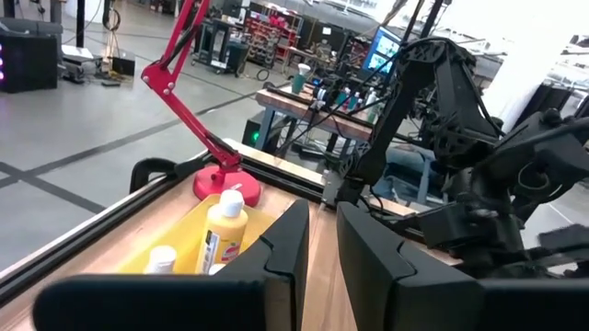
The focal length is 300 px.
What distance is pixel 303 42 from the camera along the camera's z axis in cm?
503.3

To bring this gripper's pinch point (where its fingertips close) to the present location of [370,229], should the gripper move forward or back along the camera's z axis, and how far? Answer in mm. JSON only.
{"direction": "back", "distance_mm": 29}

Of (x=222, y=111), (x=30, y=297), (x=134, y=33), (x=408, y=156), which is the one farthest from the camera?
(x=134, y=33)

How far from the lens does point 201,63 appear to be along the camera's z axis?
18.519 feet

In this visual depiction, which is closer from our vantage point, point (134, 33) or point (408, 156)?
point (408, 156)

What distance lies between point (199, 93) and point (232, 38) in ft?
5.62

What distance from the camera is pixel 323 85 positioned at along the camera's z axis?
166.8cm

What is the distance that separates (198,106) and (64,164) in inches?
77.18

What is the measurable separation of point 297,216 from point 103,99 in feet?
11.84

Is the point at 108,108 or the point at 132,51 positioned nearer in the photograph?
the point at 108,108

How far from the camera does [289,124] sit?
2.70 meters

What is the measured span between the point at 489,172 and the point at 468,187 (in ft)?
0.09

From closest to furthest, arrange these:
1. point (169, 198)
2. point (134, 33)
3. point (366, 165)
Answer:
point (169, 198), point (366, 165), point (134, 33)

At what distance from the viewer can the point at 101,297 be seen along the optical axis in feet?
0.11

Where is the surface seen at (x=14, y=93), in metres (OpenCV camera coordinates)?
(-2.435, -0.644, 2.549)

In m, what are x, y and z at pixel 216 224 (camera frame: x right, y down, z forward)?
(-0.093, 0.067, 0.349)

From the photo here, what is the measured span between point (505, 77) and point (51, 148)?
499.8 centimetres

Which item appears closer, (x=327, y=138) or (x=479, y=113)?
(x=479, y=113)

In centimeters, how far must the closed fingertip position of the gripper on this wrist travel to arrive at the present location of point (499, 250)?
27.4

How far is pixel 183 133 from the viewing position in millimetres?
2877

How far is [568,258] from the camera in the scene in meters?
0.26

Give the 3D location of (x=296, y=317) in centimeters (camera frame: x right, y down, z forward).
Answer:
(0.0, 3.6, 7.1)

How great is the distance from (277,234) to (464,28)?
513.3 centimetres

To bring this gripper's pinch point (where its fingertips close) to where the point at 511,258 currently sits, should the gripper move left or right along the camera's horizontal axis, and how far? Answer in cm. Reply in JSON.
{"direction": "right", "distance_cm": 20.0}

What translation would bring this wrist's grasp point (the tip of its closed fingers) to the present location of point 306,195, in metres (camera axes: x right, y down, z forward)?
(0.017, 0.051, 0.649)

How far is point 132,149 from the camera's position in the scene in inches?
92.10

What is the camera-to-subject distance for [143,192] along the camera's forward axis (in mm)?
546
